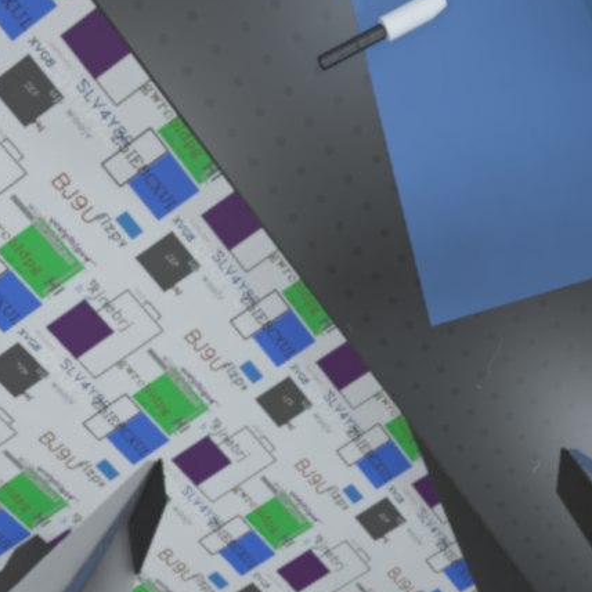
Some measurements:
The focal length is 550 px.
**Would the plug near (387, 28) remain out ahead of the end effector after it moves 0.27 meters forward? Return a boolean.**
False

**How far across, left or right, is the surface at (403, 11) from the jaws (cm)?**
Right: 2.3 centimeters.

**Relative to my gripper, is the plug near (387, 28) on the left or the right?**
Right.

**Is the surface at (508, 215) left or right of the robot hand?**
Right.

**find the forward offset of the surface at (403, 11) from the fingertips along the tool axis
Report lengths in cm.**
Roughly 11.4 centimeters.

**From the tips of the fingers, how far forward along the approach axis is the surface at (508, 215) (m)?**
Roughly 0.128 meters.

